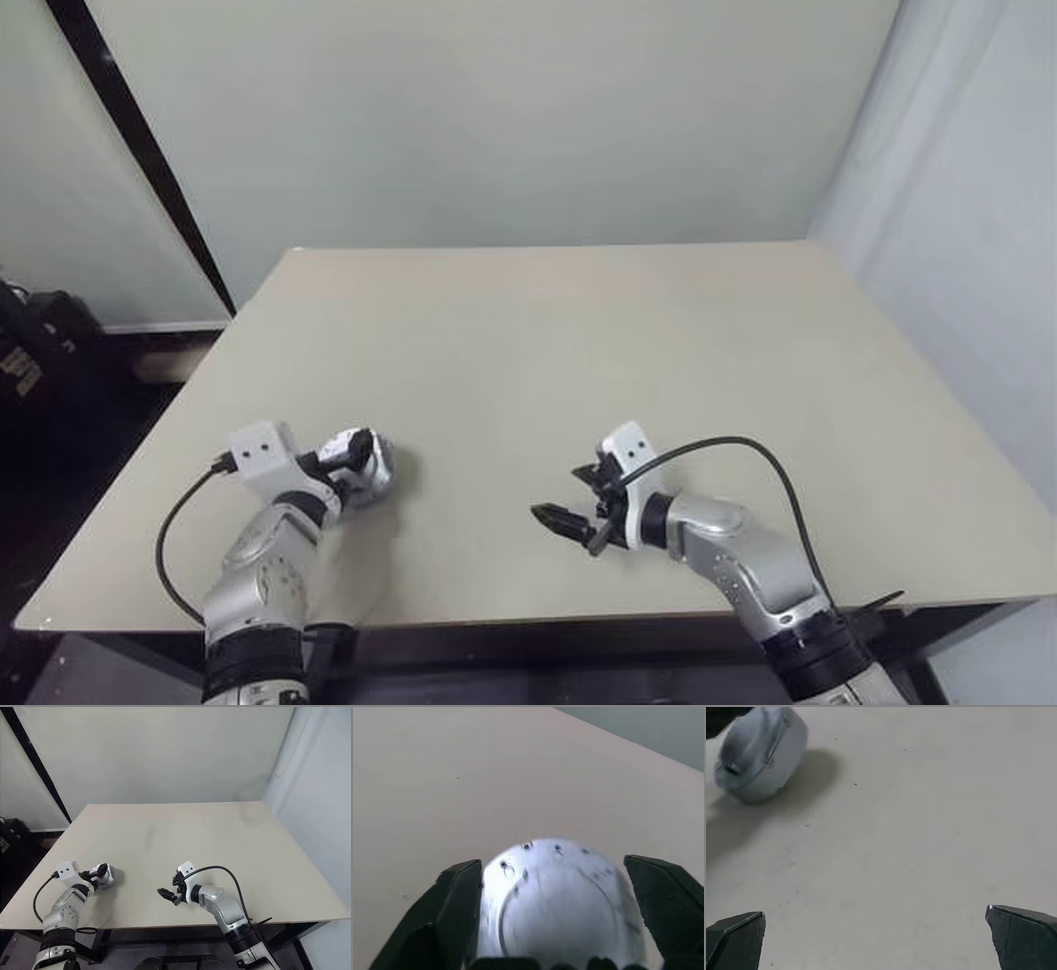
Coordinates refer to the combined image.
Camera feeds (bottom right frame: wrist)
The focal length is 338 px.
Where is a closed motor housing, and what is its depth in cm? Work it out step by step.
Position in the image: (757, 747)
Edge pixels: (731, 793), (791, 707)
Size in the image = sqrt((791 - 731)^2 + (793 - 707)^2) = 105 px
Actual size: about 8.1 cm
Distance = focal length * actual size / size in the image = 338 * 8.1 / 105 = 26.1 cm
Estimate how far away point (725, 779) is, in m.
0.26
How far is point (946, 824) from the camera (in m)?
0.21
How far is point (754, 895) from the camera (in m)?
0.22
